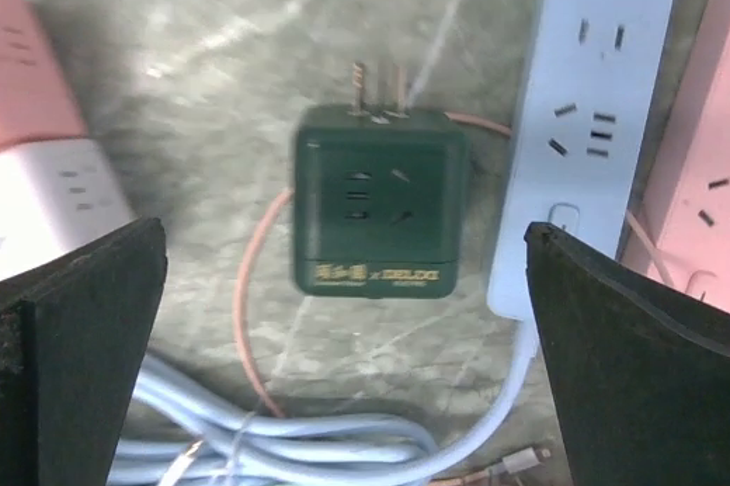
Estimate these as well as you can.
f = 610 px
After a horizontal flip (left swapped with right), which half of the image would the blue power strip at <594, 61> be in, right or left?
left
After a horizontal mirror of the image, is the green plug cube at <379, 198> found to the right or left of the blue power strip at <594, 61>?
right
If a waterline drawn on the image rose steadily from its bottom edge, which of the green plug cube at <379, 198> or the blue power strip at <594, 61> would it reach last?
the blue power strip
